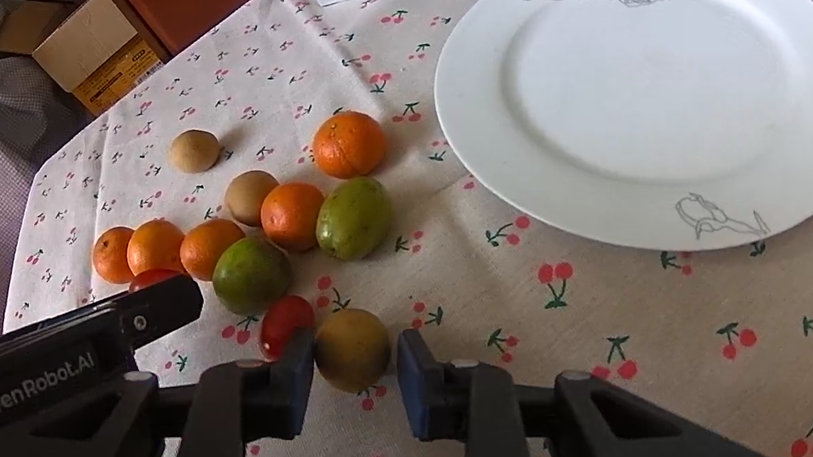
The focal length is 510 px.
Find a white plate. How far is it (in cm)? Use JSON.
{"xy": [646, 94], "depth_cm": 18.5}
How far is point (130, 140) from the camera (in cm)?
36.5
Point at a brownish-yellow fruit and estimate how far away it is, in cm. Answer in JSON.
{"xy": [244, 197], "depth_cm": 22.8}
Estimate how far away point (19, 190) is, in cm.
48.0
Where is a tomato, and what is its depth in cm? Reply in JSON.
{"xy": [290, 312], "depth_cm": 18.8}
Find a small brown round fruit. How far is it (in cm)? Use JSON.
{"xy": [194, 151], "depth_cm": 27.9}
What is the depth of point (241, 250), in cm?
20.0
